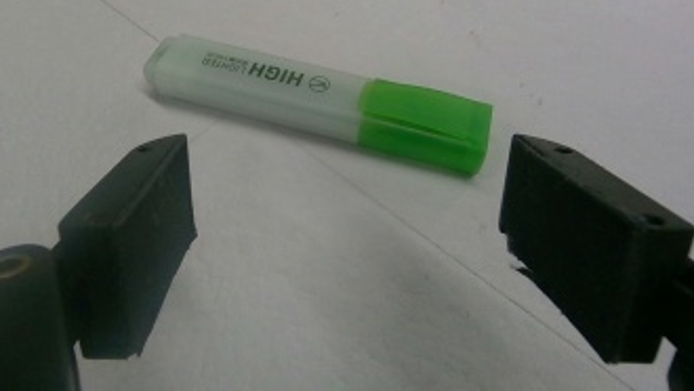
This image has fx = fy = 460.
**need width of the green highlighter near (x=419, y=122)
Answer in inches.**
About 0.8 inches, judging by the image.

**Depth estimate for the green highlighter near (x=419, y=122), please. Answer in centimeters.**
14.1 centimeters.

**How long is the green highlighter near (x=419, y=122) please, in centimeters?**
I'd put the green highlighter near (x=419, y=122) at 11.7 centimeters.

